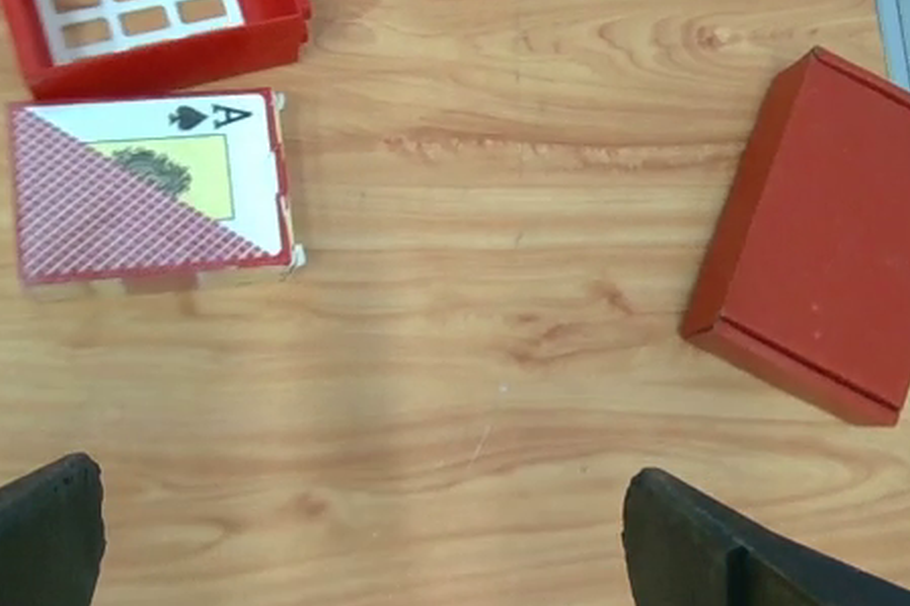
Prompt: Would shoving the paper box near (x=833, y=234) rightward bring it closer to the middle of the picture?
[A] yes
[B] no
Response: [B] no

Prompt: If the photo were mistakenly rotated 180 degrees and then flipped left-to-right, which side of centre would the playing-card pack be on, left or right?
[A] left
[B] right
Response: [A] left

